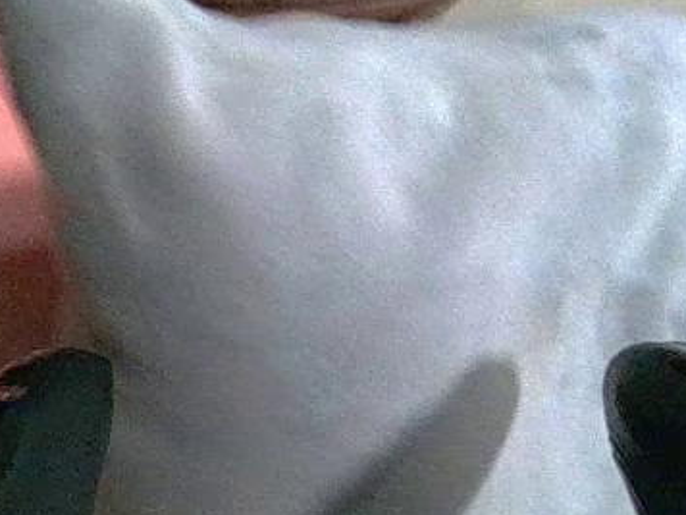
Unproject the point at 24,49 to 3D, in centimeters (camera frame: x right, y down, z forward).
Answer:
(-3.7, -2.4, 9.1)

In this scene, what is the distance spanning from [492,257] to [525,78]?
0.115ft

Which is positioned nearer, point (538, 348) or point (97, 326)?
point (97, 326)

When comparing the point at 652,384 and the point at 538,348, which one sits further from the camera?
the point at 538,348

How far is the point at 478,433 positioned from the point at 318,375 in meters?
0.031

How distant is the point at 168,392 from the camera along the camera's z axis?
103 mm

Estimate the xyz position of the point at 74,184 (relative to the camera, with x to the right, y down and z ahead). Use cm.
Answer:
(-3.2, -0.9, 9.3)

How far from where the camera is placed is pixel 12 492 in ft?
0.227

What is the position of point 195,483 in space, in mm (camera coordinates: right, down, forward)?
(-21, 32, 110)

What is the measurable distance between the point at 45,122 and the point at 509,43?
8.4 cm

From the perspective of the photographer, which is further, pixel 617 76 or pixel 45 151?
pixel 617 76

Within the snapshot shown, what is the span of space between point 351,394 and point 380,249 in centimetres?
2.1

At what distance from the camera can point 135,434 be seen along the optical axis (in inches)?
4.20

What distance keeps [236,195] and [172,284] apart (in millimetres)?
13

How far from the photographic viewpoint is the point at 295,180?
9.9 centimetres

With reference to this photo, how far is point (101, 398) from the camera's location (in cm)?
9.9

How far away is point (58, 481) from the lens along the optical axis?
8.1cm

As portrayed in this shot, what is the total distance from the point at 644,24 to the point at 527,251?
6.4cm

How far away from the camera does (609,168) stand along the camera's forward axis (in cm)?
13.3

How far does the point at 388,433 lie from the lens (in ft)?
0.373

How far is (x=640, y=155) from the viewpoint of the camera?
135mm
